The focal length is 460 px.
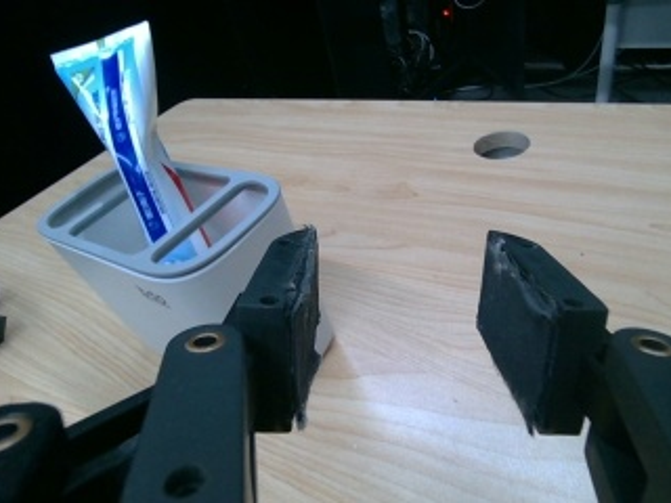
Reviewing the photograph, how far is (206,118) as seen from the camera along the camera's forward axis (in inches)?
25.83

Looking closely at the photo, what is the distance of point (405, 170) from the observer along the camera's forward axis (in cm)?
41.8

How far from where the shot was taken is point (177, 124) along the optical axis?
2.194 feet

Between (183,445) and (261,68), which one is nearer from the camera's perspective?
(183,445)

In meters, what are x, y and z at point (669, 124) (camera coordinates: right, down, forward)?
(0.282, -0.107, 0.365)

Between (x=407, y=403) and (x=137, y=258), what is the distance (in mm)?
155

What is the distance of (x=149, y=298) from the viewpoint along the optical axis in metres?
0.224

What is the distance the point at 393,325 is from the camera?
0.945 ft

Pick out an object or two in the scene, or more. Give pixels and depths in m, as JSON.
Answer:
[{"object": "toothpaste tube", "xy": [124, 126], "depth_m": 0.237}, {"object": "bare table", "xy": [655, 210], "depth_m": 0.297}, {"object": "grey holder", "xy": [166, 277], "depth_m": 0.197}]

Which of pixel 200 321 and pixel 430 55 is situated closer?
pixel 200 321

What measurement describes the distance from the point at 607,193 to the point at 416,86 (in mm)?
1649

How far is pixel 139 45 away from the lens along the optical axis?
24.3 cm

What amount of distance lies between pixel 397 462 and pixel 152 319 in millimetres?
152

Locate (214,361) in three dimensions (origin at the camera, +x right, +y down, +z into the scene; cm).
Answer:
(-1.7, 1.6, 6.6)

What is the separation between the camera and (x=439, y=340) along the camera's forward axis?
0.882 feet

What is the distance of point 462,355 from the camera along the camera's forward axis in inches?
10.13

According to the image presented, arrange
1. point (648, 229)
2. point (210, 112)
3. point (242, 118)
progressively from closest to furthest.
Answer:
point (648, 229), point (242, 118), point (210, 112)

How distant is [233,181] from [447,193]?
0.646 feet
